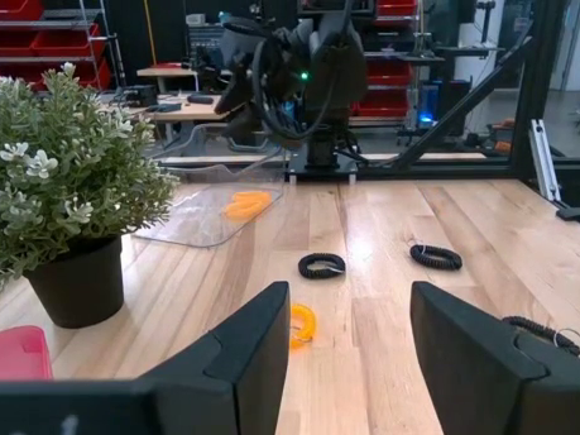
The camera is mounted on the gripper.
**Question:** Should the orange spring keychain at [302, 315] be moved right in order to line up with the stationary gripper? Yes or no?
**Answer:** Yes

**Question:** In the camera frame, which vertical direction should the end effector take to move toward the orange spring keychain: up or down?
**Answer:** down

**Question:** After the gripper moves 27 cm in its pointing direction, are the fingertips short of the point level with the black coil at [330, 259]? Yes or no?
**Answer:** Yes

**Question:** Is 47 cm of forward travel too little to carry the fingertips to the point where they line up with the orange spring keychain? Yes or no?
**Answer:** No

